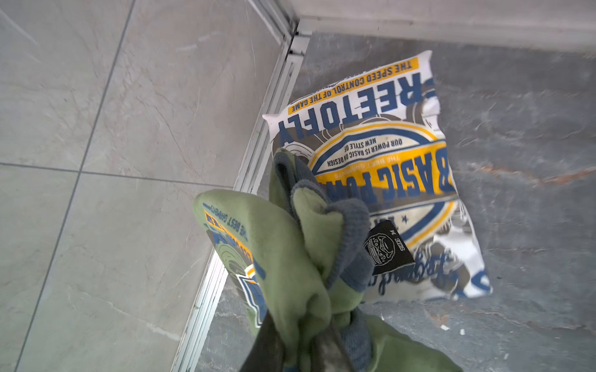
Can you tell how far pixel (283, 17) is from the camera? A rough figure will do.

346mm.

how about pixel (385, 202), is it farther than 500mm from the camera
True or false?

False.

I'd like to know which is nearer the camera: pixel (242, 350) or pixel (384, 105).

Pixel (384, 105).

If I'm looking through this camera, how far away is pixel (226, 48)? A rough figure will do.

307mm.

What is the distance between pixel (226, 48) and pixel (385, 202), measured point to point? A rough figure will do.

294mm.

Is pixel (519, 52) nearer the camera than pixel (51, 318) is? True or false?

True.

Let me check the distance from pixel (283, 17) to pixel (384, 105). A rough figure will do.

243mm.

